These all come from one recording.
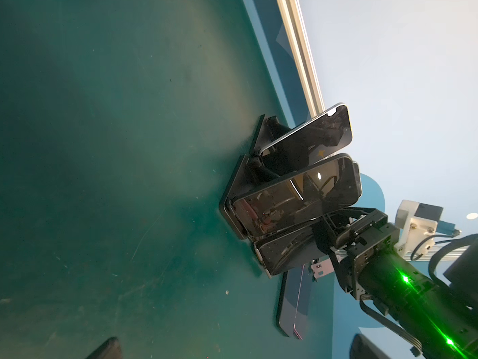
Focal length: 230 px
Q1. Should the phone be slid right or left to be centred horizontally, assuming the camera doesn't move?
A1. Left

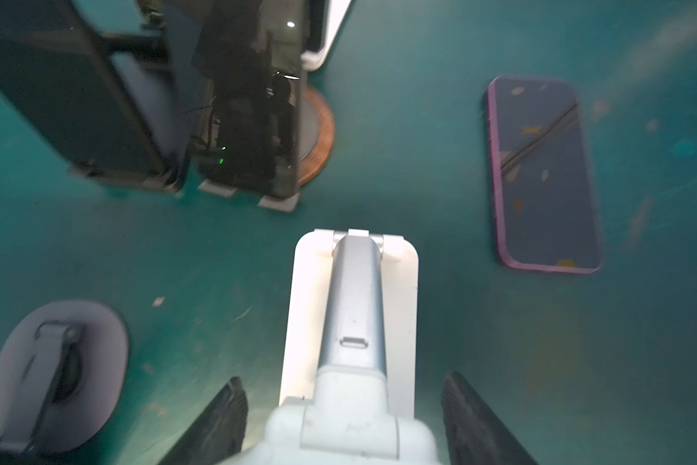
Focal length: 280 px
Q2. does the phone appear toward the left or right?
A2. Right

